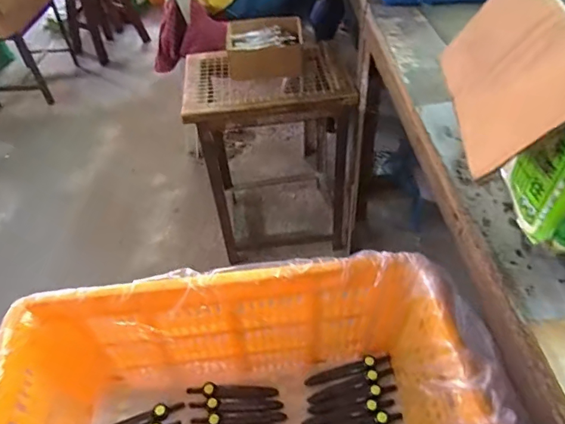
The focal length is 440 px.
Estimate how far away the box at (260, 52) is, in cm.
90.6
